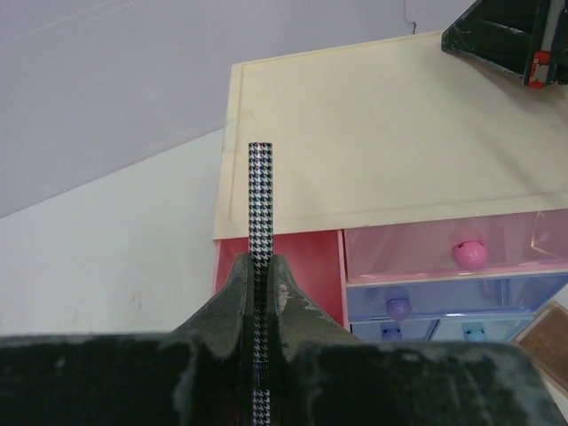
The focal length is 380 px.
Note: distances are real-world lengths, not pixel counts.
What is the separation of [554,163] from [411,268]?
102 mm

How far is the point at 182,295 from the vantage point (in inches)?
18.71

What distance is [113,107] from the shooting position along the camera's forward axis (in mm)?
542

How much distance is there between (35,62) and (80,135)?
0.395ft

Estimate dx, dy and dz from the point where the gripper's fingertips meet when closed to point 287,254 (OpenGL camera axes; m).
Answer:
(0.010, -0.005, -0.075)

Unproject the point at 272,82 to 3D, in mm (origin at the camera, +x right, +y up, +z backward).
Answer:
(-9, 102, -300)

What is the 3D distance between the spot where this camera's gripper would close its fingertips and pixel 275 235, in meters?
0.076

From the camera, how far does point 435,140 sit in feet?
0.791

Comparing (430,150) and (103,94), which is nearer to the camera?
(430,150)

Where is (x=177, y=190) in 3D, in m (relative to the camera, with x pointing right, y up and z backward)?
(-0.161, 0.034, -0.576)

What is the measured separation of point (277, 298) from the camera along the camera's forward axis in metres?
0.097

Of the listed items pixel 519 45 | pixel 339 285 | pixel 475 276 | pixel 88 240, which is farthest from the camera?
pixel 88 240

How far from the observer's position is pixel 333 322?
84 millimetres

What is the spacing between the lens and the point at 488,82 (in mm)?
261

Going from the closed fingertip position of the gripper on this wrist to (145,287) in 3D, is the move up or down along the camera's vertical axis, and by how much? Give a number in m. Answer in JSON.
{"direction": "down", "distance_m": 0.078}

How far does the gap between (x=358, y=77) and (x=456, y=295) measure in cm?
18.2

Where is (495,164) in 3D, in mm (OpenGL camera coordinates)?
(121, 28, -224)

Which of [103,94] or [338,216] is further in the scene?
[103,94]

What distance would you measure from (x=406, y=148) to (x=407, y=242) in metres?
0.059

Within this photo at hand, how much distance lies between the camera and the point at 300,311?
0.088 metres

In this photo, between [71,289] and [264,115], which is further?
[71,289]

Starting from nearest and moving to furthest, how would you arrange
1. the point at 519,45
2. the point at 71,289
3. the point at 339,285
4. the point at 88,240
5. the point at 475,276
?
the point at 339,285
the point at 519,45
the point at 475,276
the point at 71,289
the point at 88,240

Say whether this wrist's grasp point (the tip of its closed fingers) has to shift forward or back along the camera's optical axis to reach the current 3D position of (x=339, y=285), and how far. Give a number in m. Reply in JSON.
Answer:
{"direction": "forward", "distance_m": 0.056}

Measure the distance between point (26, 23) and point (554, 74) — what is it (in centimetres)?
50.7

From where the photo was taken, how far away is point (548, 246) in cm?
23.7

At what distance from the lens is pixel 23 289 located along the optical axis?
20.40 inches
